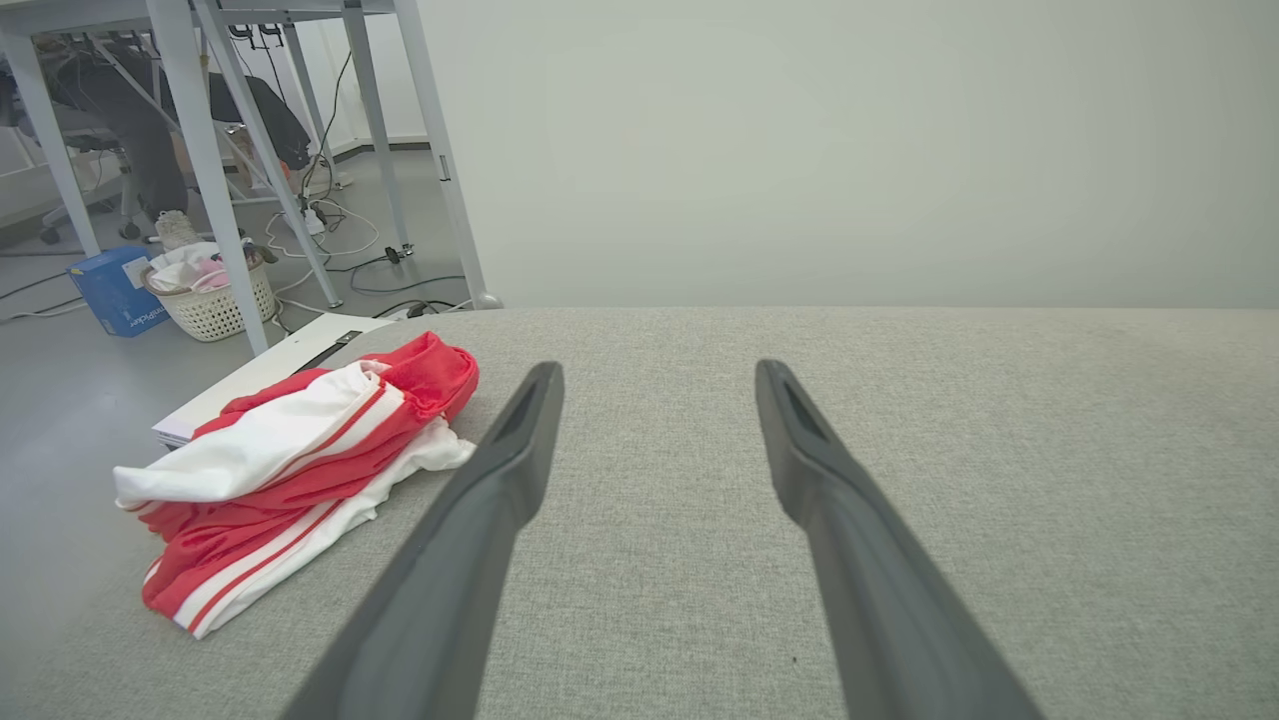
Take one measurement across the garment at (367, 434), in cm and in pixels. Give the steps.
Real size: about 18.1 cm
Edges: (164, 549), (478, 373)
Size in the image = sqrt((478 - 164)^2 + (549 - 373)^2) = 360 px
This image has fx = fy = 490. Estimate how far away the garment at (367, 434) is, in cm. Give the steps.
Distance = focal length * real size / size in the image = 490 * 18.1 / 360 = 24.6 cm
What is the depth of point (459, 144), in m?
0.64
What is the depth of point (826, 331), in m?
0.42
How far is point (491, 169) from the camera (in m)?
0.65
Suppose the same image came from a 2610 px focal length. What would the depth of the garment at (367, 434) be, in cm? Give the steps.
Distance = focal length * real size / size in the image = 2610 * 18.1 / 360 = 131.2 cm
